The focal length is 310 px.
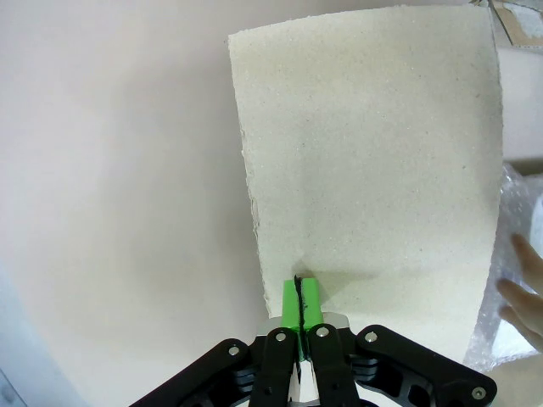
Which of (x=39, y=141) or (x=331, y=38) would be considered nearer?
(x=331, y=38)

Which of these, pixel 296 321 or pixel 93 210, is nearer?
pixel 296 321

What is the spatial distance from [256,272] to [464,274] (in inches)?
6.44

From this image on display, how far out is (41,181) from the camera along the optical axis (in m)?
0.243

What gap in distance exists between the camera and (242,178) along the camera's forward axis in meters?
0.225

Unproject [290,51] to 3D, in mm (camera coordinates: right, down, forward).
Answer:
(9, -67, 121)

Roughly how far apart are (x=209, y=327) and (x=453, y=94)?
10.67 inches

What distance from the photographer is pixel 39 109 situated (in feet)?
0.720

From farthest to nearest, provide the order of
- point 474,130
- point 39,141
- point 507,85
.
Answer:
point 39,141, point 507,85, point 474,130

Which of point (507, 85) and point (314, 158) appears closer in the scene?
point (314, 158)

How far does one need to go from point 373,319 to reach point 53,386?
562 millimetres

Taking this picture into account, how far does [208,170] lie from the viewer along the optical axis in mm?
225

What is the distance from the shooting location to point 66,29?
0.635 ft

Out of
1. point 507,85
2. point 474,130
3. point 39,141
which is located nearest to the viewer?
point 474,130

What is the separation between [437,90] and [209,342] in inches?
11.21

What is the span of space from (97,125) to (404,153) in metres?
0.228

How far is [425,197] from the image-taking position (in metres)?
0.124

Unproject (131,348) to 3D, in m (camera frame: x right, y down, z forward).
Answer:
(-0.158, 0.161, 0.302)

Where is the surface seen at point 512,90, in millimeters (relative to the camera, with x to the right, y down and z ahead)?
(196, -95, 179)

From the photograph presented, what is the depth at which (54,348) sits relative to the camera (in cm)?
33.1

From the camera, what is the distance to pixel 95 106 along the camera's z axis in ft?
0.706

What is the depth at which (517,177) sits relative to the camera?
20.1 centimetres
